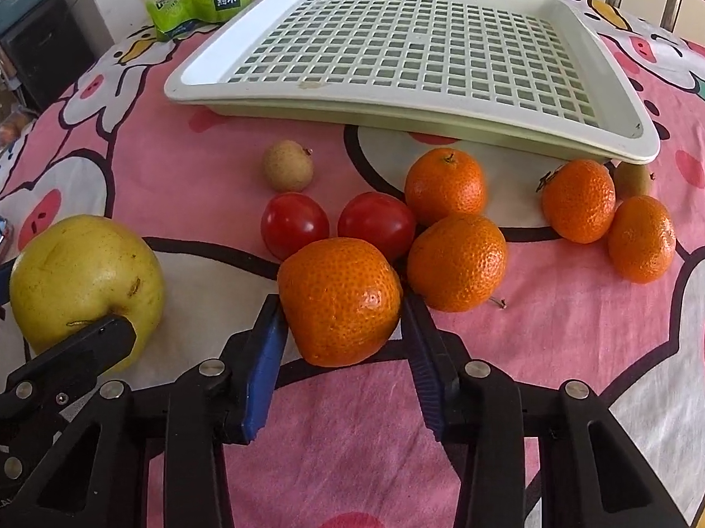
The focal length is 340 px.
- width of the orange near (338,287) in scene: 3.8 cm
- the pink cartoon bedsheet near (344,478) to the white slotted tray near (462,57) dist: 26.0 cm
